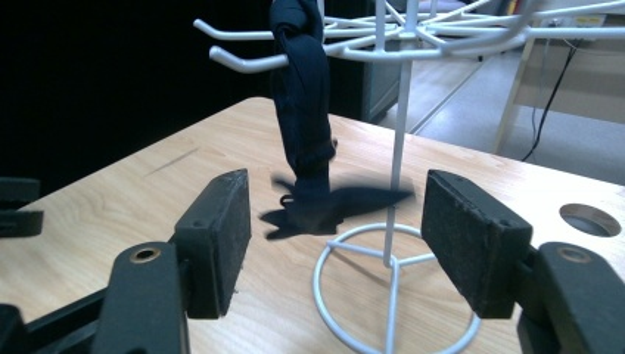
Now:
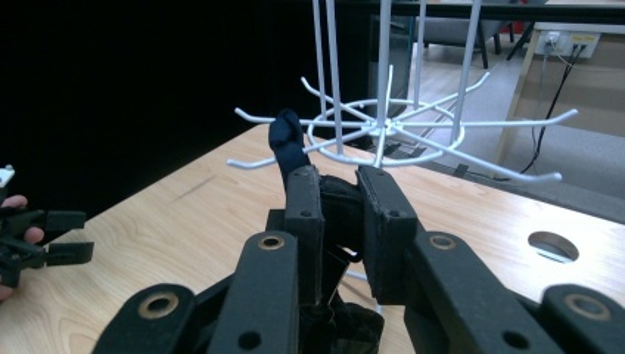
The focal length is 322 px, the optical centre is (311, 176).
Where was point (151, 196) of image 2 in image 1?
[123, 169]
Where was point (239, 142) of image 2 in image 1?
[228, 115]
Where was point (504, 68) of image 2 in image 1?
[499, 61]
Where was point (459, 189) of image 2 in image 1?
[474, 161]
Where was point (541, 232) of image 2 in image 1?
[574, 204]
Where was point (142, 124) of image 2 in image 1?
[123, 106]
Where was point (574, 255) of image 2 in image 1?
[614, 230]
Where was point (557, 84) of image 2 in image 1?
[560, 70]
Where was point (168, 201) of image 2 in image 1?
[143, 174]
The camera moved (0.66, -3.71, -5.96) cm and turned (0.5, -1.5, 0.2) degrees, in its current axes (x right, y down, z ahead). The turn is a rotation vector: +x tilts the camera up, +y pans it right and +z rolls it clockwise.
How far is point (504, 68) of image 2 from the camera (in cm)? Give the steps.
In image 1: (499, 61)
Lens distortion: small
With the camera's turn undone = (499, 61) rotated by (-0.5, 1.5, -0.2) degrees = (509, 62)
Parallax in y = 62 - 68 = -6 px, too small to triangulate
Depth by eye ≈ 281.2 cm
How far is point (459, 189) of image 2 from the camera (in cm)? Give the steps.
In image 1: (474, 161)
Lens distortion: small
With the camera's turn undone = (474, 161) rotated by (-0.5, 1.5, -0.2) degrees = (485, 163)
Parallax in x = 485 - 459 = 26 px
Pixels from centre = 485 - 311 = 174 px
Depth = (focal length · move right - pixels from centre · move ahead) / parallax = (322 · 0.66 - 174 · (-5.96)) / 26 = (212.52 - (-1037.04)) / 26 = 1249.56 / 26 = 48.1 cm
